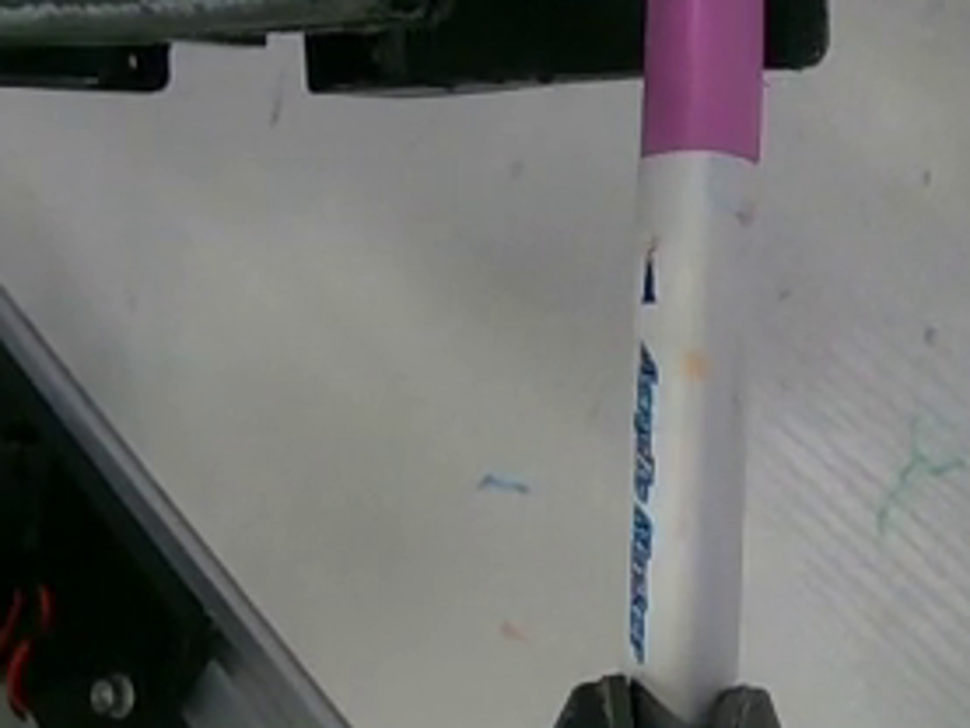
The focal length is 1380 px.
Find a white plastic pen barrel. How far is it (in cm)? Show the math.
Location: (702, 43)
Edge pixels: (635, 435), (743, 439)
Apparent size = √((743 − 635)² + (439 − 435)²) = 108 px
Real size ≈ 1.1 cm
Distance from the camera = focal length × real size ÷ apparent size = 1380 × 1.1 ÷ 108 = 14.1 cm
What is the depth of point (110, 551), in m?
0.409
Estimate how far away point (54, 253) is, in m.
0.461
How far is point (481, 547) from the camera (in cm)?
34.8
